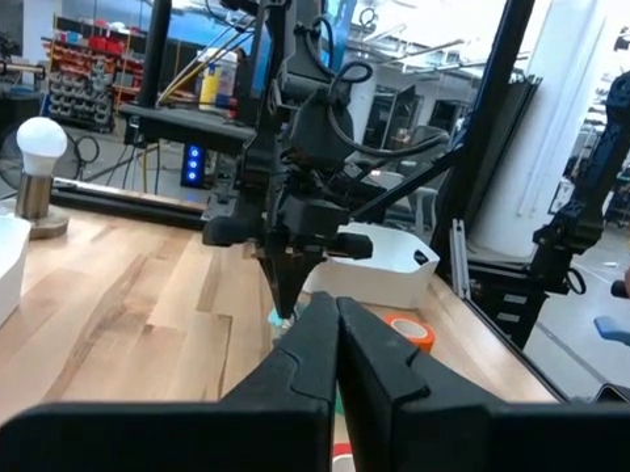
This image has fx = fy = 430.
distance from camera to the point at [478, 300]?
It's 0.842 m away.
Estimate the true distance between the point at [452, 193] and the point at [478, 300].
0.222 m or so.
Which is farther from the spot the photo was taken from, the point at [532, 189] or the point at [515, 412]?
The point at [532, 189] is further.
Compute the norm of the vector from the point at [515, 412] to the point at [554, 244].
They're about 0.899 m apart.
